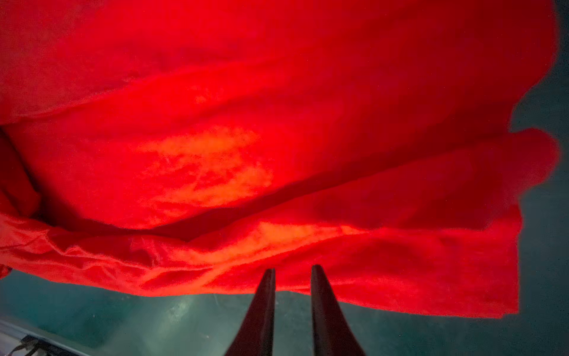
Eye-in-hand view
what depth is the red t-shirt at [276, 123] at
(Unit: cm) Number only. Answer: 11.5
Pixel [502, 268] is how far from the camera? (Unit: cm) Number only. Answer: 10.0
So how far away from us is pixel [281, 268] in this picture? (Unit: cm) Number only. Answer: 14.1
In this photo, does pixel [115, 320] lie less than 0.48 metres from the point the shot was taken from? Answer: yes
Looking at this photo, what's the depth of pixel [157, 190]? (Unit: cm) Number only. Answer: 15.5
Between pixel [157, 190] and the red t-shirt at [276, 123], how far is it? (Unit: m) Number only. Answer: 0.110
